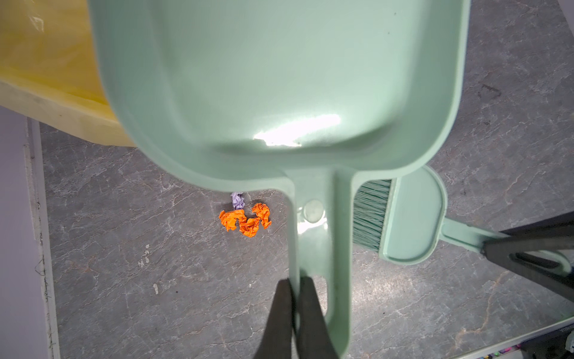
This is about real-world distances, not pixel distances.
How much distance lies between the spot at 432,288 and the spot at 480,161, point to point?
about 24.4 cm

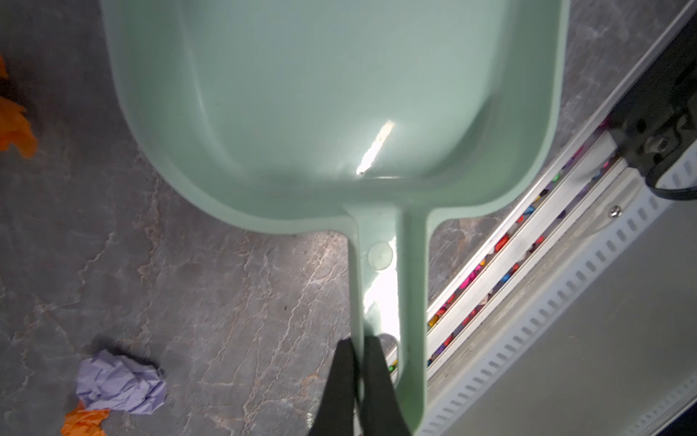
How much distance lies between the spot at 521,203 and the spot at 98,203, point to point?
about 25.1 cm

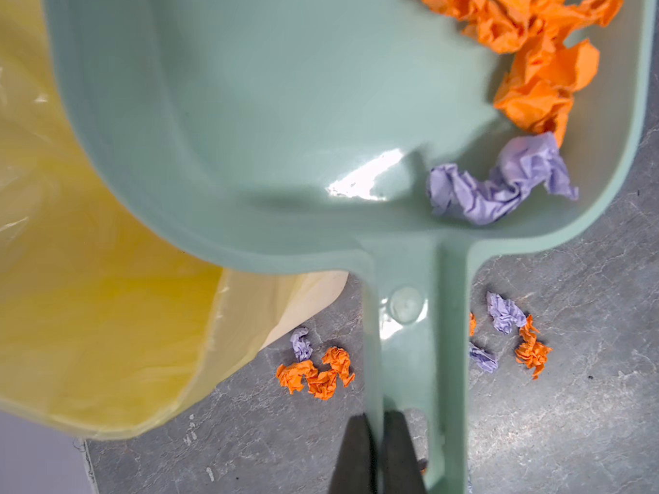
How much distance lies between the spot at 288,100 and the spot at 211,480, point to point?
about 47.4 cm

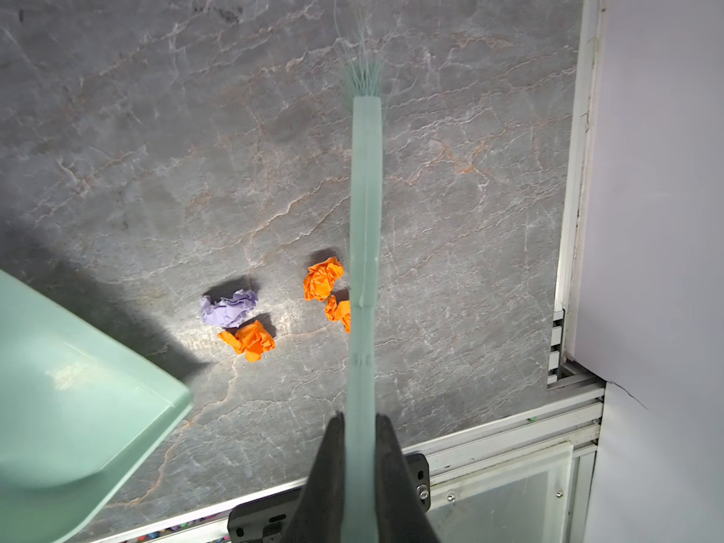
How much distance lies between the spot at 11,375 and the spot at 125,230, point to point?
about 11.1 cm

